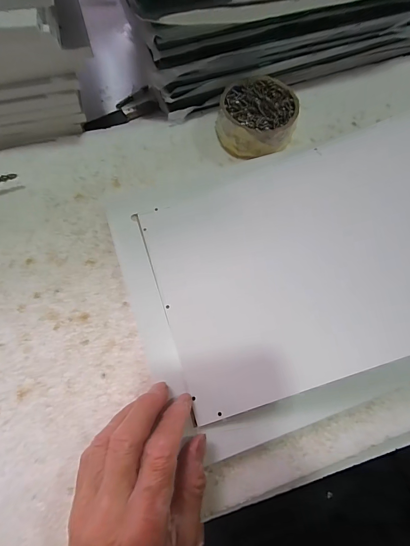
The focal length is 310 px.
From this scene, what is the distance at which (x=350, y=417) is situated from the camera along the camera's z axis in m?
0.268

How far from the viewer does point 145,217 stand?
1.014 ft

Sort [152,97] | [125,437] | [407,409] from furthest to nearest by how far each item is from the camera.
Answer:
1. [152,97]
2. [407,409]
3. [125,437]

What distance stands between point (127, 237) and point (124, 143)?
5.01 inches

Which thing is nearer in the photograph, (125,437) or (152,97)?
(125,437)

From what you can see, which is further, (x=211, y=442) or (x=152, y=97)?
(x=152, y=97)

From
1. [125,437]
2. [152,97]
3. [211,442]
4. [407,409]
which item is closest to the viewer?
[125,437]

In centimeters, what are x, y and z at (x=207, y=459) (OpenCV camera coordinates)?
(0.2, 14.4, 24.2)

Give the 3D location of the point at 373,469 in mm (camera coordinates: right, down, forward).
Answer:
(243, 284, 450)

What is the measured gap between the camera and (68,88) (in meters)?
0.320

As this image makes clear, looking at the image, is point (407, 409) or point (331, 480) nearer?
point (407, 409)

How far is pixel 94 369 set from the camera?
272 millimetres

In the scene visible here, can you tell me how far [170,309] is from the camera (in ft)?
0.910

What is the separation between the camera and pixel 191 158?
1.161 ft

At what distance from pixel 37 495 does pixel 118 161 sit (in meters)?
0.317

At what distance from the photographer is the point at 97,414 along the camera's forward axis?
0.856 ft

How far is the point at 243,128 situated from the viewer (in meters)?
0.320

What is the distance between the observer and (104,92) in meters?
0.409

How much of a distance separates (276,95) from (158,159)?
0.147 meters

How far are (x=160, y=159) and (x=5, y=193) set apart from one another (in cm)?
16.8

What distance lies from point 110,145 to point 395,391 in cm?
37.9

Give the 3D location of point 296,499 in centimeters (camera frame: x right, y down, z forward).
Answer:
(11.6, 28.8, 39.7)

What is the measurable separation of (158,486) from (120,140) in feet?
1.096
